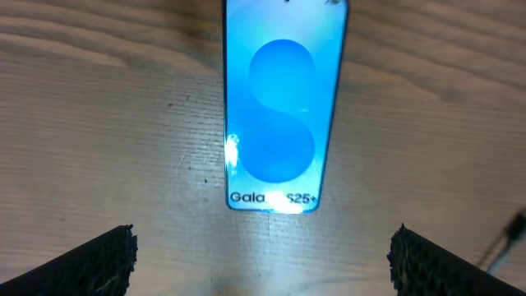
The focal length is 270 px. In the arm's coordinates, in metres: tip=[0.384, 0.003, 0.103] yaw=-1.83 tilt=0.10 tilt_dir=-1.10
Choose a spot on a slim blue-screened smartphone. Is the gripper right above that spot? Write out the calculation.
Slim blue-screened smartphone: pixel (283, 35)
Where the gripper would land: (253, 140)
Error right in the picture ≈ 0.019 m
Error up in the picture ≈ 0.069 m
Picture right, in the arm's axes = (cos(yaw), sin(yaw)) = (cos(-1.83), sin(-1.83)) = (-0.256, -0.967)
Picture up, in the arm's axes = (-sin(yaw), cos(yaw)) = (0.967, -0.256)
Move = error right × picture right + error up × picture up = 0.019 × (-0.256, -0.967) + 0.069 × (0.967, -0.256) = (0.062, -0.036) m
Target = tip + move = (0.384, 0.003) + (0.062, -0.036) = (0.446, -0.033) m
Length of the move = √(0.062² + (-0.036)²) = 0.072 m
Lined up (within 0.02 m)? 0.072 ≥ 0.02, so no
